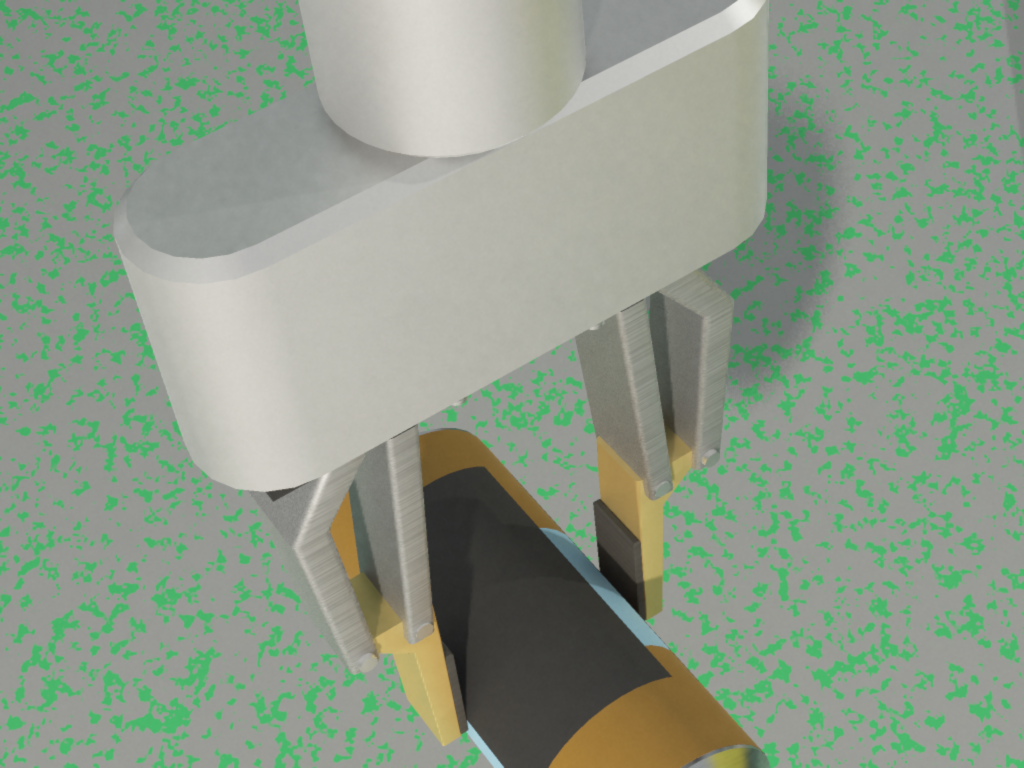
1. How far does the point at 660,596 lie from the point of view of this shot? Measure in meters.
0.485
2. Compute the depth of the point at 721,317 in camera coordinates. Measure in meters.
0.421
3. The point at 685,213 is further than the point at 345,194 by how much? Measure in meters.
0.051
